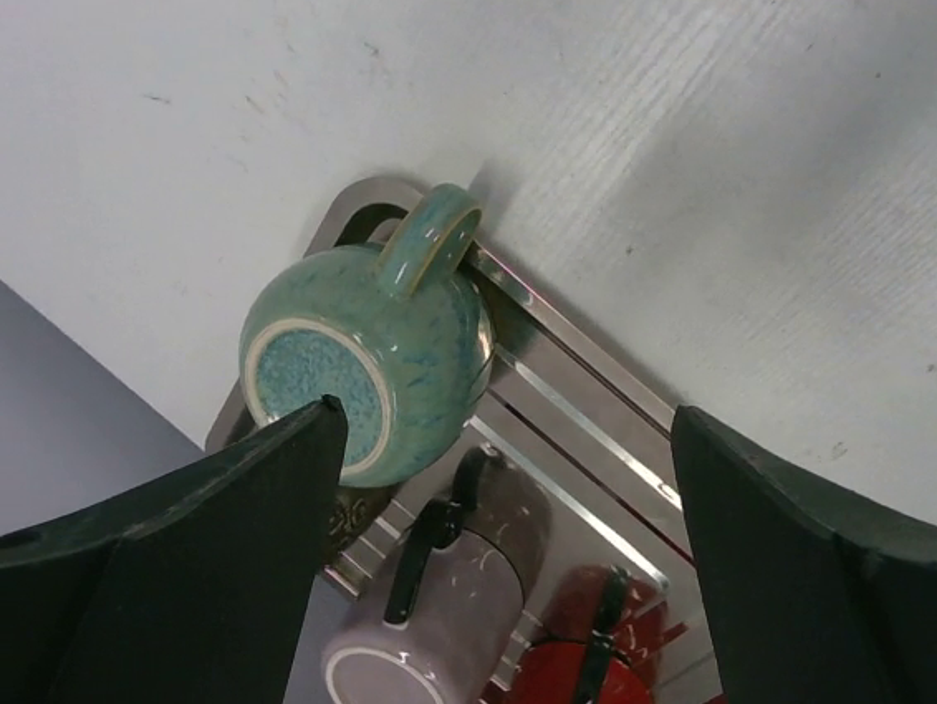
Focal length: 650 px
Which direction in the picture, left or right, would the upside-down teal mug at pixel (373, 361) travel if it were pushed directly away from the gripper?
Left.
If paint floods the photo upward from the bottom, does the lilac mug at pixel (439, 618) stay clear of it longer than the upside-down teal mug at pixel (373, 361)?
No.
Which way in the image should the red mug at pixel (580, 676) be dragged so it ends up nearer the upside-down teal mug at pixel (373, 361), left or right?
Left.
If the image were mirrored left-to-right, which side would the lilac mug at pixel (439, 618) be on relative to the red mug at pixel (580, 676), left or right?
Right.
Scanning the photo from top to bottom, which of the upside-down teal mug at pixel (373, 361) or the red mug at pixel (580, 676) would you reach last?
The red mug.
